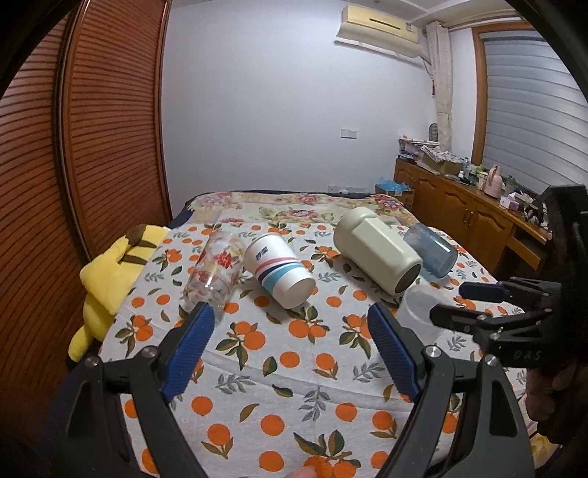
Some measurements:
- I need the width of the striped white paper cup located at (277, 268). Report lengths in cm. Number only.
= 5.7
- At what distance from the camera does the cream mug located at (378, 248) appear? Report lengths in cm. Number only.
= 29.5
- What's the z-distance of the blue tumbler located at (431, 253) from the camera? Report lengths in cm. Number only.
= 33.3
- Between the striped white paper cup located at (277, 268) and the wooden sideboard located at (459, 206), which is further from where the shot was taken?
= wooden sideboard
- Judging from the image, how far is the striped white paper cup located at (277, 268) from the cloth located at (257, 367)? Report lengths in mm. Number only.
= 115
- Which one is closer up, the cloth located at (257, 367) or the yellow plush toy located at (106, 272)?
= cloth
